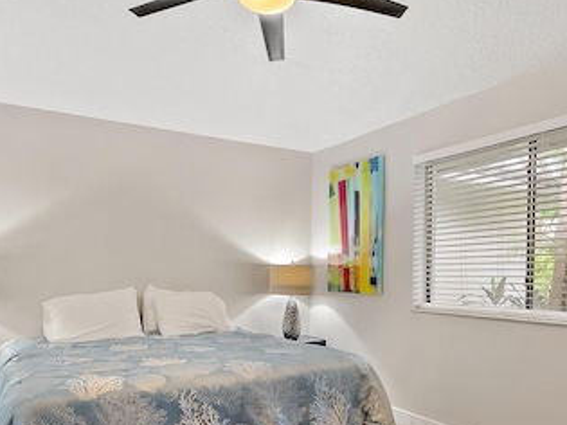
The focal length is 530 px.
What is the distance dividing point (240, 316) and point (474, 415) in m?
2.35

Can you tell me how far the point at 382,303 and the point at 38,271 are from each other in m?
2.74

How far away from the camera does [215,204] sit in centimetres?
498

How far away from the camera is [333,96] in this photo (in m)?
3.95

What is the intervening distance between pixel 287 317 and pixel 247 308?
1.34ft

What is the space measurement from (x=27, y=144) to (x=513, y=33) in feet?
11.4

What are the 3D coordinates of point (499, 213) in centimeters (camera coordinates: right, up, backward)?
(144, -2, -349)

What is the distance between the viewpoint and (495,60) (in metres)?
3.21

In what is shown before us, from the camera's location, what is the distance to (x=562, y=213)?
307cm

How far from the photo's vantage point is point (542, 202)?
3.20 metres

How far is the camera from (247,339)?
383 cm

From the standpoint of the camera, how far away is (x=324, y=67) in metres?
3.49

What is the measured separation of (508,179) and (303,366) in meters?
1.82

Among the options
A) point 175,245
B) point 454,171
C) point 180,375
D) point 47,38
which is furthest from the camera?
point 175,245

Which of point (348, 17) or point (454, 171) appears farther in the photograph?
point (454, 171)

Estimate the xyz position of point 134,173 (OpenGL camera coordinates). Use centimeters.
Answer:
(-125, 30, -464)

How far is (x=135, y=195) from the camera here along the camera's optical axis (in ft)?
15.2

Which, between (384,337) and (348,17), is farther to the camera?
(384,337)

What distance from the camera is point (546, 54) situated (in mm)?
3100

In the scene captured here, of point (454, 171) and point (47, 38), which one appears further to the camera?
point (454, 171)

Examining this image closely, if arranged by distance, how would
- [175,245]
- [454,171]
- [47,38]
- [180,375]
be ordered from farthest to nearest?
1. [175,245]
2. [454,171]
3. [47,38]
4. [180,375]

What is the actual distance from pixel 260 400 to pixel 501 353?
165 cm

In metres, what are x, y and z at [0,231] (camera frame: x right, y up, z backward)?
(-2.10, -0.16, -4.09)
